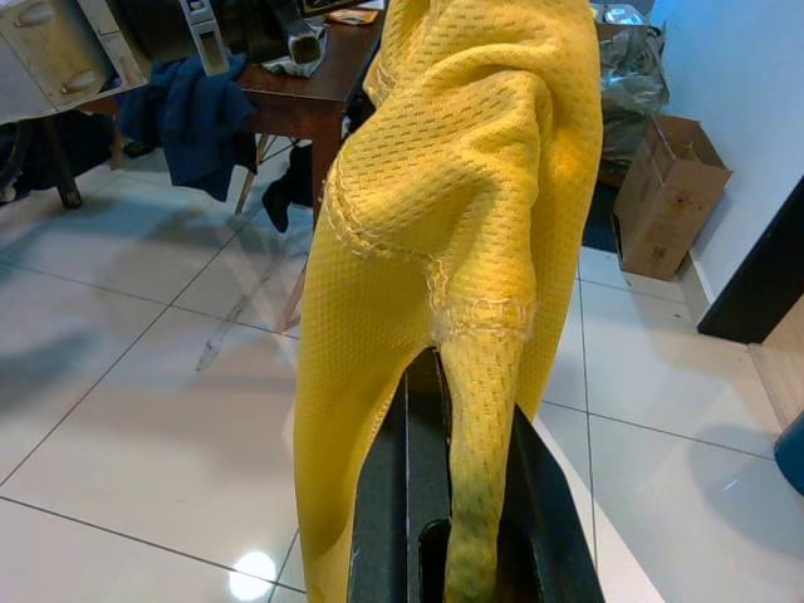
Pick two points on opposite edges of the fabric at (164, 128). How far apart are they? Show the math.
True span ≈ 18.8 cm
Opposite edges: (121, 128), (239, 128)
Span in pixels = 239 − 121 = 118 px
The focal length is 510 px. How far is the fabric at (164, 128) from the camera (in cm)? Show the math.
Depth = focal length × true span / span in pixels = 510 × 18.8 / 118 = 81.3 cm
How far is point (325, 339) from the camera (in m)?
0.113
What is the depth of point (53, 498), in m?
0.921
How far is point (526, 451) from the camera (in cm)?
7.2
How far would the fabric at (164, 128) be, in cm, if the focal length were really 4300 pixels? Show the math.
Depth = focal length × true span / span in pixels = 4300 × 18.8 / 118 = 685.1 cm
